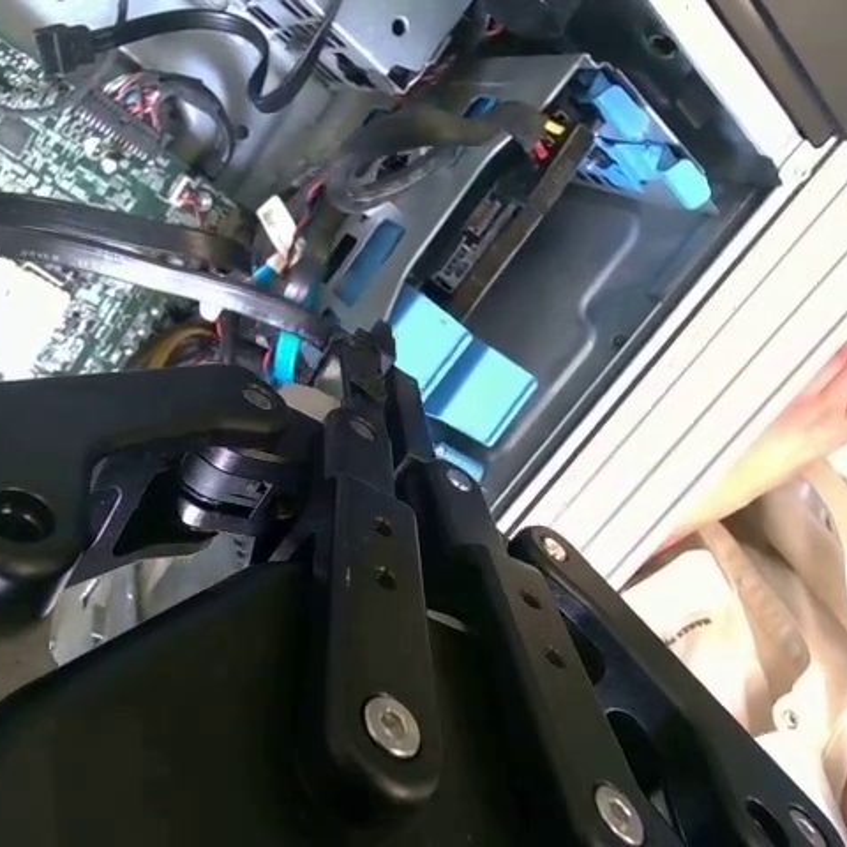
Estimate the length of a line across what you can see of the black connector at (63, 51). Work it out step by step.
Physical size ~ 1.9 cm
Edge pixels: (37, 51), (96, 51)
Size in the image = 96 - 37 = 59 px
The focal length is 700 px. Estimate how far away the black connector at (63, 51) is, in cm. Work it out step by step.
Depth = focal length * physical size / size in the image = 700 * 1.9 / 59 = 22.5 cm
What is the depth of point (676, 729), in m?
0.088
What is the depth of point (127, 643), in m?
0.068
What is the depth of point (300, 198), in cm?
25.1
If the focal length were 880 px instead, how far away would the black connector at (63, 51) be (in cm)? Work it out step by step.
Depth = focal length * physical size / size in the image = 880 * 1.9 / 59 = 28.3 cm
